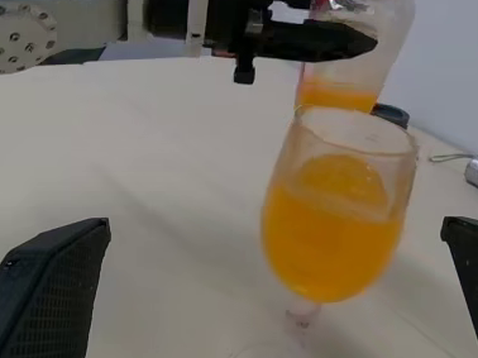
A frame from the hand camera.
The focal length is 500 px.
A gripper closing on the drink at (331, 224) needs an opening of about seven centimetres.
The camera sees the drink at (331, 224) at a depth of twenty-two centimetres.
